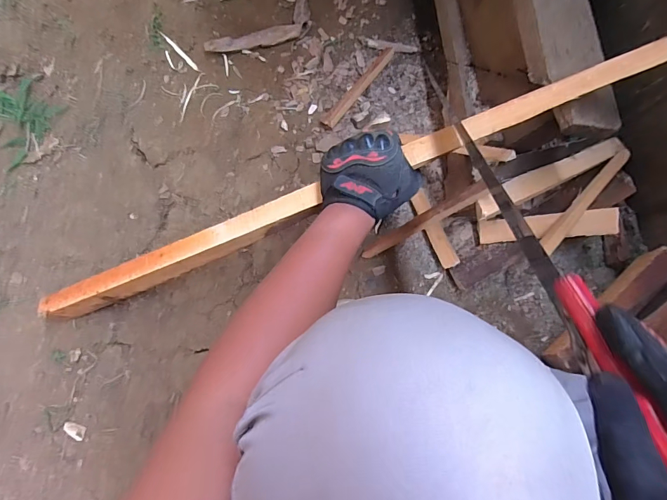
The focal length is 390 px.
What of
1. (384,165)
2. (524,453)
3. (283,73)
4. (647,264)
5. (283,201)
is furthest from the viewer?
(283,73)

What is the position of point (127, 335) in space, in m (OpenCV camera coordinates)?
(-0.326, 0.136, 0.624)

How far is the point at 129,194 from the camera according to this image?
660 millimetres

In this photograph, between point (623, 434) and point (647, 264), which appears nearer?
point (623, 434)

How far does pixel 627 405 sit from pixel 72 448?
710mm

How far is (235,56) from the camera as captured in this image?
70.8 cm

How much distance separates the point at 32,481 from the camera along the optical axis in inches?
23.10

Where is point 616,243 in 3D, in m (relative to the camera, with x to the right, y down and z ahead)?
(0.473, -0.010, 0.659)

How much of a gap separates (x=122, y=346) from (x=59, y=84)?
1.566ft

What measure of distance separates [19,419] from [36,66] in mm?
593

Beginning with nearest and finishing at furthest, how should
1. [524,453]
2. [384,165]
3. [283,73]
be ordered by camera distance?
[524,453]
[384,165]
[283,73]

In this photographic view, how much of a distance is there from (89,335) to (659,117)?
0.95 m

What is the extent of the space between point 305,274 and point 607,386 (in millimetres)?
248

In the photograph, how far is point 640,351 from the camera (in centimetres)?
23.4

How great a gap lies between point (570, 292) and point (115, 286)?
0.55 m

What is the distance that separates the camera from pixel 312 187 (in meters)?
0.51

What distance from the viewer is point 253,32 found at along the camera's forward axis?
71.2 centimetres

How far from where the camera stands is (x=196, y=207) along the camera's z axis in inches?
26.10

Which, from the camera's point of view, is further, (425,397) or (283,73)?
(283,73)

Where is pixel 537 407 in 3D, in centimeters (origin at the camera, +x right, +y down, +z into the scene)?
(7.3, 5.6, 14.1)

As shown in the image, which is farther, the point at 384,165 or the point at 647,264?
the point at 647,264

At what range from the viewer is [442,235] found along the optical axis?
63.7 cm

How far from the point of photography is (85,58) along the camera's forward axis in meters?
0.70
